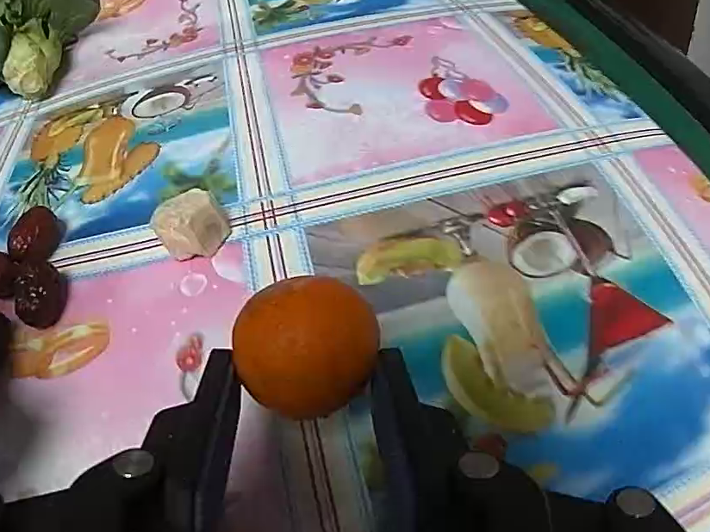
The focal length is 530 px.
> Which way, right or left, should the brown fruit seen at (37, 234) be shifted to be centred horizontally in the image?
Right.
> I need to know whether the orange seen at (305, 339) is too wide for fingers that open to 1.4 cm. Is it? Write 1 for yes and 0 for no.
1
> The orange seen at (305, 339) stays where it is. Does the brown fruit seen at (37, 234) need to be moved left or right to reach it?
Right.
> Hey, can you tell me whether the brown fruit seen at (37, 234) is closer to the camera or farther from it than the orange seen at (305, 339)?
Farther.
